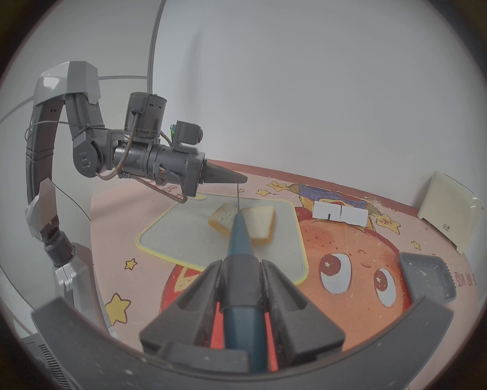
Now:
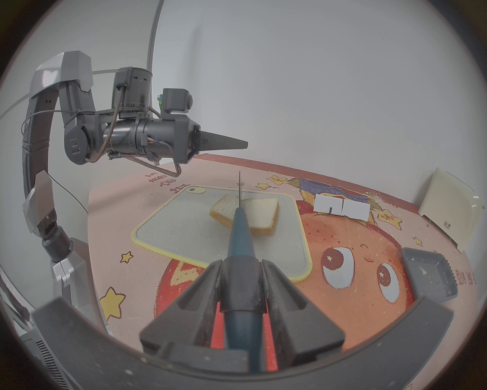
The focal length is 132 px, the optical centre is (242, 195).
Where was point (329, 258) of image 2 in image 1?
[327, 264]
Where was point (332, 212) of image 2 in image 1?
[331, 218]
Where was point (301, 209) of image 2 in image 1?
[300, 216]
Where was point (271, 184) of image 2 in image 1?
[270, 191]
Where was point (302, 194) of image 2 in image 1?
[301, 201]
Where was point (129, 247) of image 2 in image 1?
[133, 253]
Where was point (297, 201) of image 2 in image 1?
[296, 207]
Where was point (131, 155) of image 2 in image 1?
moved
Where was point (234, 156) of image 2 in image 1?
[235, 162]
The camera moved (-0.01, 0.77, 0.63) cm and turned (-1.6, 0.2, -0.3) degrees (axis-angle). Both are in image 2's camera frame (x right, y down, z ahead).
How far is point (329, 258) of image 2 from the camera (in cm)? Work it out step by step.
Match in image 1: (327, 264)
Lens distortion: too large to triangulate
Estimated depth ~ 14.3 cm
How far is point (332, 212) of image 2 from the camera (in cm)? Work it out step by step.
Match in image 1: (331, 218)
Lens distortion: too large to triangulate
Estimated depth ~ 22.2 cm
